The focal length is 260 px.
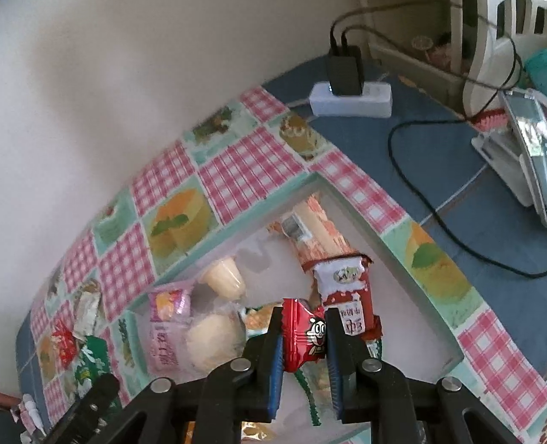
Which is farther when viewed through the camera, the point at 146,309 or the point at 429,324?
the point at 146,309

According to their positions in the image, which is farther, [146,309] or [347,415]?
[146,309]

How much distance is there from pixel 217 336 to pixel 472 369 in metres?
0.225

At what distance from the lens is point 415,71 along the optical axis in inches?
14.04

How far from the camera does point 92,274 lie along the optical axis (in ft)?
1.262

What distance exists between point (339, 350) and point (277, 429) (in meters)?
0.181

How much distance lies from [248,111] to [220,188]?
151mm

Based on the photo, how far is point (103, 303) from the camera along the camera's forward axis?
0.346 metres

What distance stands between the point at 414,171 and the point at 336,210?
0.103 m

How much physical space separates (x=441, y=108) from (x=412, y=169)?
0.133 metres

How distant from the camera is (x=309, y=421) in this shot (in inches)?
7.03

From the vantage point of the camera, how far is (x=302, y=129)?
352mm

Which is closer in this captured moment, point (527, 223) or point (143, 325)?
point (527, 223)

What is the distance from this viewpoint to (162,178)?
404 mm

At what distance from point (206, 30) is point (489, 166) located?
18.17 inches

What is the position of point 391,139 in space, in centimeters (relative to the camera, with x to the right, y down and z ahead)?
(14.3, -10.6, 29.2)

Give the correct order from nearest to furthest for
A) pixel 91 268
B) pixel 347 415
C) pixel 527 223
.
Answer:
1. pixel 347 415
2. pixel 527 223
3. pixel 91 268

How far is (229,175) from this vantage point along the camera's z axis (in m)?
0.357

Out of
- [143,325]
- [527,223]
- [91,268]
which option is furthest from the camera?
[91,268]

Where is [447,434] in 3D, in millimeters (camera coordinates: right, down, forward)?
(40, 50, 36)

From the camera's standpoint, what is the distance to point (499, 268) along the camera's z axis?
0.176 metres

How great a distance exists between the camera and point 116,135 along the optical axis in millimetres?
394

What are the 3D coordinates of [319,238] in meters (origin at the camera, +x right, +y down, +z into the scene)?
(0.040, 0.014, 0.222)
